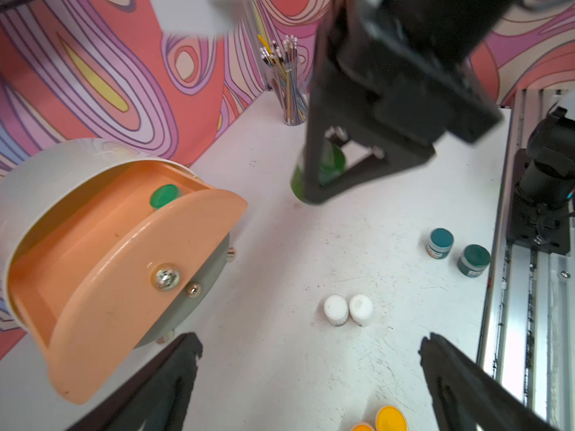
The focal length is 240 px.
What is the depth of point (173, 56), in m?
0.612
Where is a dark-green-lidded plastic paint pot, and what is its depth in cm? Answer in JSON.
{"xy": [475, 258], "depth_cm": 33.4}
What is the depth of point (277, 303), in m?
0.389
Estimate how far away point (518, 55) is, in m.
0.524
